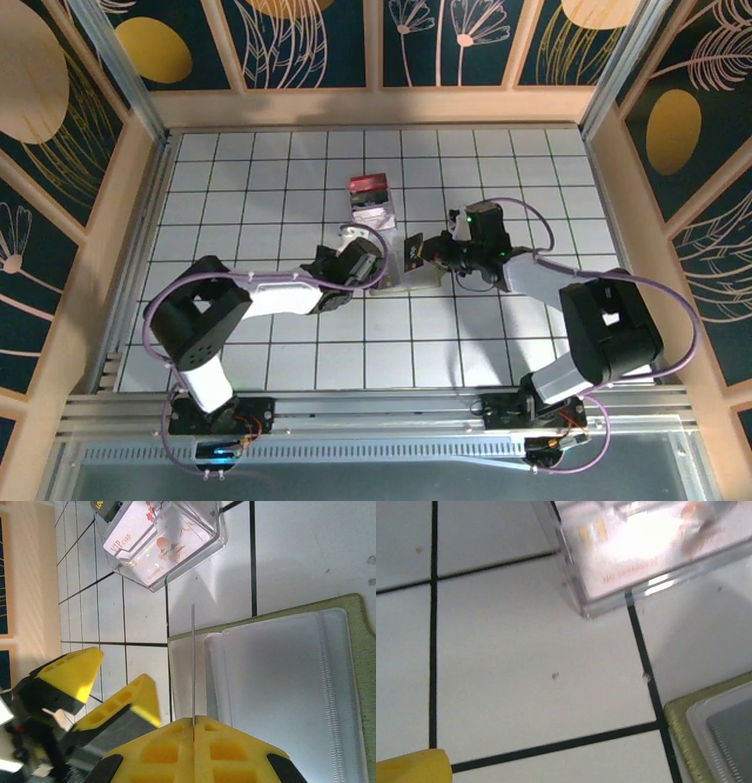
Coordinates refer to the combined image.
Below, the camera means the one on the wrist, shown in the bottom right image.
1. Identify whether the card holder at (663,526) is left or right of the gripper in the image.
right
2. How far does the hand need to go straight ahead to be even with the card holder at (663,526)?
8.2 cm
